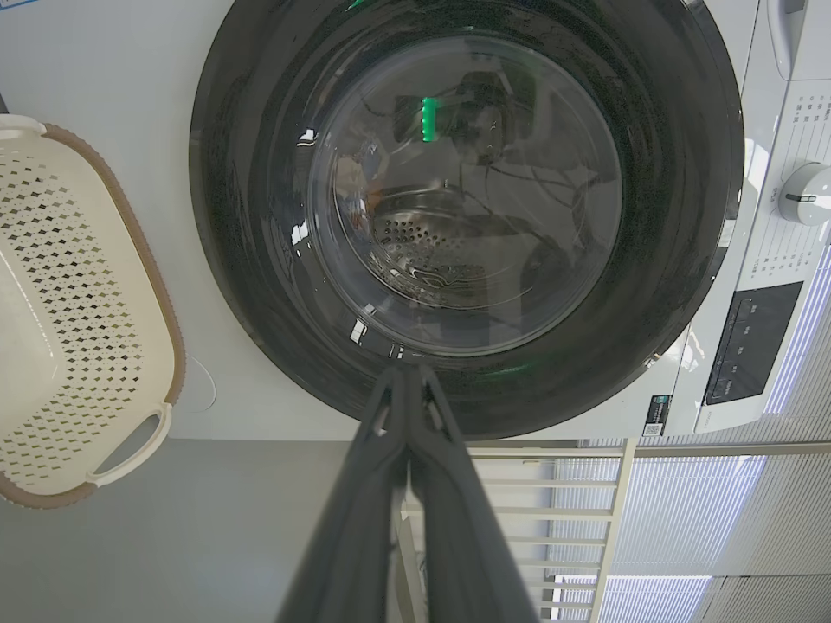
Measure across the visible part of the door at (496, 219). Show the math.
Actual span ≈ 43.7 cm
Edge pixels: (196, 219), (723, 219)
Span in pixels = 723 - 196 = 527 px
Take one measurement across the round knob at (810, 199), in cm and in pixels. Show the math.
Actual span ≈ 5.1 cm
Edge pixels: (803, 224), (822, 164)
Span in pixels = √((822 - 803)² + (224 - 164)²) = 63 px
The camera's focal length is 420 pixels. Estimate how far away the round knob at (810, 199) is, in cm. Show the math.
Depth = focal length × actual span / span in pixels = 420 × 5.1 / 63 = 34.0 cm
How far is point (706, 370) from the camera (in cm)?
44.1
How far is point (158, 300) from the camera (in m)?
0.43
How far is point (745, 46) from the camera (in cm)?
30.0
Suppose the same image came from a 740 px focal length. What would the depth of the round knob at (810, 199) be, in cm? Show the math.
Depth = focal length × actual span / span in pixels = 740 × 5.1 / 63 = 59.9 cm
